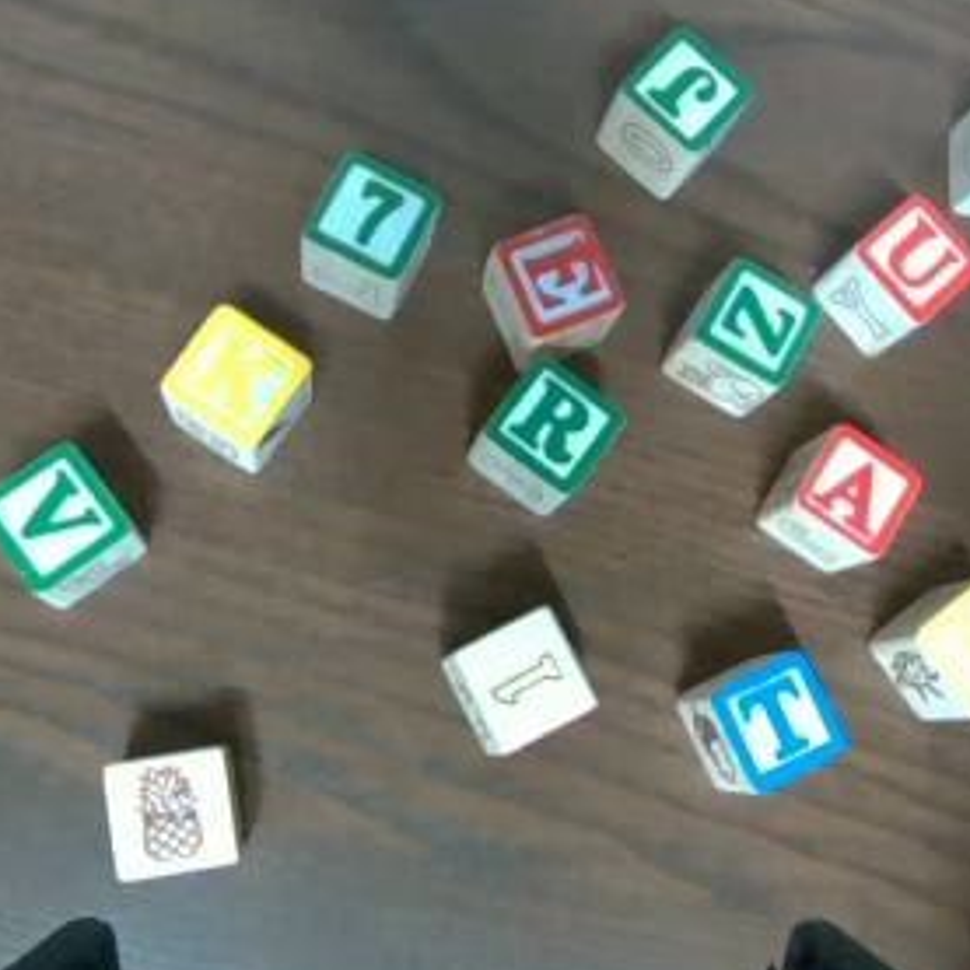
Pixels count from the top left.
If this photo were cut into a left photo and a right photo, which one, left or right, would the fish-picture cube at <54, 516> mostly be missing from?
Answer: right
After swapping the fish-picture cube at <54, 516> with the yellow cube at <239, 379>, is the fish-picture cube at <54, 516> on the left or right side of the yellow cube at <239, 379>, as seen by the camera?
Answer: right
Scanning sideways across the image, starting from which edge, right or left, would the pineapple-picture cube at <169, 793> turn up sooner?
Answer: left
